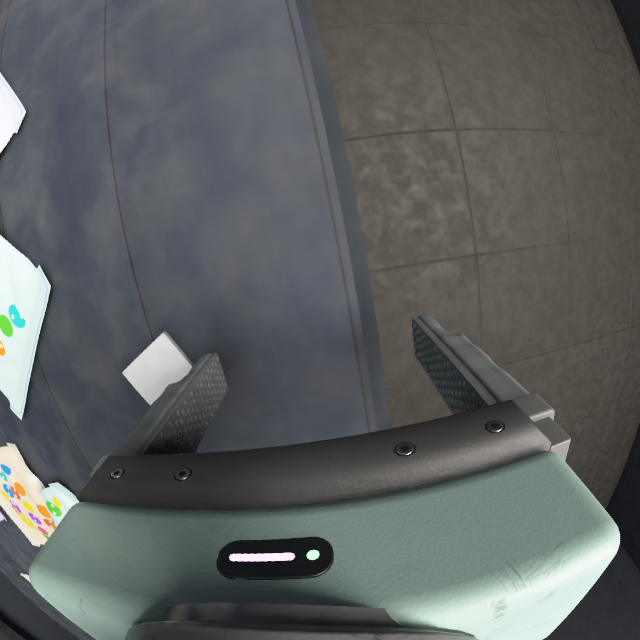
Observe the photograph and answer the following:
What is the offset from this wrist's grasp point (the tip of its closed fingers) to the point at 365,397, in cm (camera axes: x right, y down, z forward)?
(3.0, 2.7, 1.0)

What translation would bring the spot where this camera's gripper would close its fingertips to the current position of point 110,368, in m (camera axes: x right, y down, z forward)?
(-0.140, 0.013, 0.008)

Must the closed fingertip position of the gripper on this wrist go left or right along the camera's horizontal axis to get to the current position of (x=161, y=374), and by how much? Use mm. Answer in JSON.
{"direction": "left", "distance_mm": 97}

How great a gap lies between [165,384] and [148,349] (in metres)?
0.03

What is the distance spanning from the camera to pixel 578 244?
36.38 inches

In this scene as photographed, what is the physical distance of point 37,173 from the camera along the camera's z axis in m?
0.15

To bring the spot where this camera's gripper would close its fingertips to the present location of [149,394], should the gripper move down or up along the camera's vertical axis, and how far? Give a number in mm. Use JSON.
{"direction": "down", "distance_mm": 29}

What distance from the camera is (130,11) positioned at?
0.12 meters

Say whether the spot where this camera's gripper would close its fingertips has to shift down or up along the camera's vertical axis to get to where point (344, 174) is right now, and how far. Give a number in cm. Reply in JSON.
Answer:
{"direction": "up", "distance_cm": 11.6}

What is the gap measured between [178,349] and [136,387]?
1.81 inches

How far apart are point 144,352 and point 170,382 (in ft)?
0.08

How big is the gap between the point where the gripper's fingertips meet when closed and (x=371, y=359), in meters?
0.07

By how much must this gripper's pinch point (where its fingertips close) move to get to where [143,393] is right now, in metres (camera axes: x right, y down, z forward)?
(-0.114, 0.029, 0.009)

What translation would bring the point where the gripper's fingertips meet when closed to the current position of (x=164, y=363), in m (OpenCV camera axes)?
(-0.093, 0.007, 0.003)

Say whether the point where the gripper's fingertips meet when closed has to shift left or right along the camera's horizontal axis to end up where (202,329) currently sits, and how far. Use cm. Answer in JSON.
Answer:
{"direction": "left", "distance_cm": 6.6}

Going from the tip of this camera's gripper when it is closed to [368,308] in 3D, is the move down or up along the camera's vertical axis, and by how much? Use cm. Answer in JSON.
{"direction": "up", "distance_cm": 2.8}

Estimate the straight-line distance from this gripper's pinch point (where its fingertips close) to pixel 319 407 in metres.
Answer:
0.04

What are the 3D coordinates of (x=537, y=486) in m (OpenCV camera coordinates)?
(0.037, 0.028, 0.043)

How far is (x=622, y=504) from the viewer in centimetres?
120.7

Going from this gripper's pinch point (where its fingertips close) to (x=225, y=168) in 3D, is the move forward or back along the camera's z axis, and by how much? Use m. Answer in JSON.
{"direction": "back", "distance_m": 0.026}
